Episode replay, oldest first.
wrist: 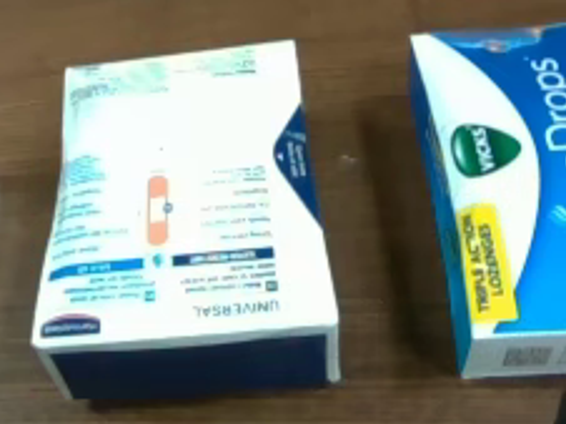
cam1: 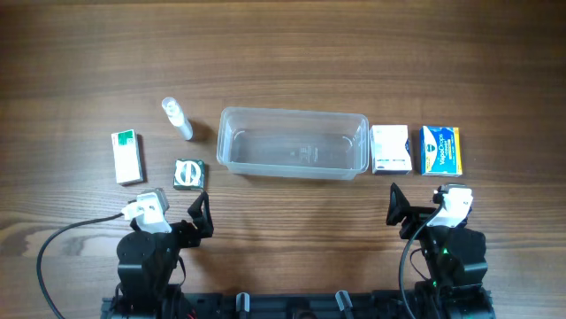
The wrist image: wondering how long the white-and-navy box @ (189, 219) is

About 4.3in.

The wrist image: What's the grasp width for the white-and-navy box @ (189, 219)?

About 3.0in.

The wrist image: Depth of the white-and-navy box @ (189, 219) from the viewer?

About 9.0in.

